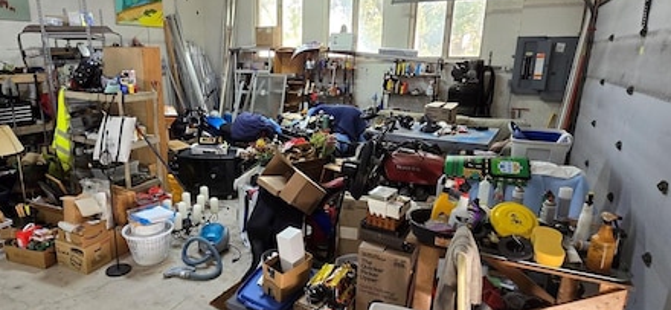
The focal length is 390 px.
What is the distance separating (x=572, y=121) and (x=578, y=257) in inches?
150

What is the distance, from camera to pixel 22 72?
4147 millimetres

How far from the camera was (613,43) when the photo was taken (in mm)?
3695

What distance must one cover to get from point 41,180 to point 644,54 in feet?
15.5

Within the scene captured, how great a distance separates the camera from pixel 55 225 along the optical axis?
9.54ft

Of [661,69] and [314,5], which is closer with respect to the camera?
[661,69]

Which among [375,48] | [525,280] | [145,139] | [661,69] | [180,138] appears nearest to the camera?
[525,280]

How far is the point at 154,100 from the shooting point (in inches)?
133

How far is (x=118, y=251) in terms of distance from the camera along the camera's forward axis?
9.02 ft

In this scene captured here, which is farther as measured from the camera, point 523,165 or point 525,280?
point 523,165

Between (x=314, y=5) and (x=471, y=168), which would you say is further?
(x=314, y=5)

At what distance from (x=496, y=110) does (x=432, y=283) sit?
4.77m

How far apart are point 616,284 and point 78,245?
2.94 metres

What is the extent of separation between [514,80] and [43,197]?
227 inches

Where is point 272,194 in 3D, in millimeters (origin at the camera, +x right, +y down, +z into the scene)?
(-455, 276, 2679)

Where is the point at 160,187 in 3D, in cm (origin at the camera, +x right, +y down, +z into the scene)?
(-167, 30, 351)

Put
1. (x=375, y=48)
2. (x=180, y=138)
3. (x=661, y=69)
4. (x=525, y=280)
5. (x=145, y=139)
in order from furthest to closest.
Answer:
(x=375, y=48) > (x=180, y=138) > (x=145, y=139) > (x=661, y=69) > (x=525, y=280)

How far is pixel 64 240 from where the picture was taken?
253cm

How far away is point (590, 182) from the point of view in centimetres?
350

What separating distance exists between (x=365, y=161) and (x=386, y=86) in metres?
3.66

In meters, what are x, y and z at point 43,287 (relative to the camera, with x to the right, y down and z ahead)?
(-1.93, 0.88, 2.32)

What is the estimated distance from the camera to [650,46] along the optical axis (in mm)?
2648

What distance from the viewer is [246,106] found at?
7.17m
